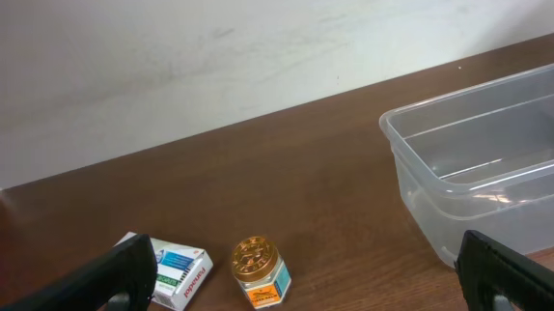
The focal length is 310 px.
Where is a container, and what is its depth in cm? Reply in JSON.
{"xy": [507, 164], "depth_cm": 35.0}
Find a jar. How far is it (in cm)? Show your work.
Pixel: (258, 266)
Opposite edges: (239, 284), (282, 259)
Apparent size = √((282 - 239)² + (284 - 259)²) = 50 px
True size ≈ 3.9 cm
Distance from the camera = focal length · true size / apparent size = 310 · 3.9 / 50 = 24.2 cm
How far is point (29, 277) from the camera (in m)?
0.379
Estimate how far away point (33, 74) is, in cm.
52.7
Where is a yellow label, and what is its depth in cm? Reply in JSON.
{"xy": [263, 296], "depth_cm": 26.1}
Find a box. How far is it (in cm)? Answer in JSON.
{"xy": [183, 261], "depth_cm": 30.1}
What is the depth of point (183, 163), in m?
0.536
